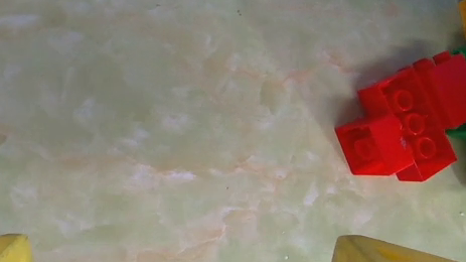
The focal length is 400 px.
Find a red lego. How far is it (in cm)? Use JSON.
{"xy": [374, 149], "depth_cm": 22.5}
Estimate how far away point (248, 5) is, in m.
0.25
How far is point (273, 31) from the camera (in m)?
0.25
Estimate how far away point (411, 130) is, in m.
0.24
